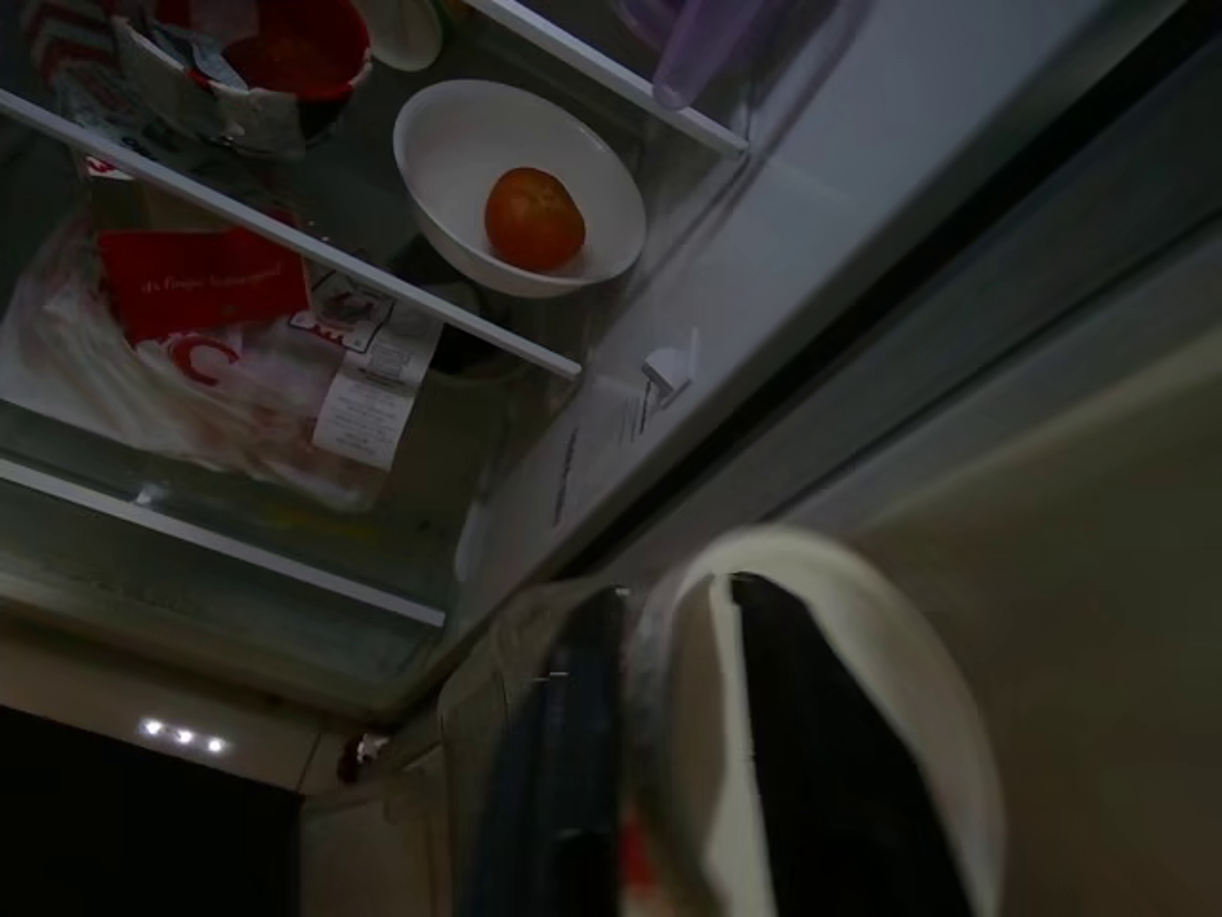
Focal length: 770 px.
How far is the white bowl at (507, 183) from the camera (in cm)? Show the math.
True size ≈ 16.1 cm
Edges: (418, 94), (603, 279)
Size in the image = sqrt((603 - 418)^2 + (279 - 94)^2) = 262 px
Distance = focal length * true size / size in the image = 770 * 16.1 / 262 = 47.3 cm
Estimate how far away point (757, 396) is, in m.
0.33
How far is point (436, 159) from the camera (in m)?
0.49
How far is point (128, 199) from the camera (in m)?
0.45
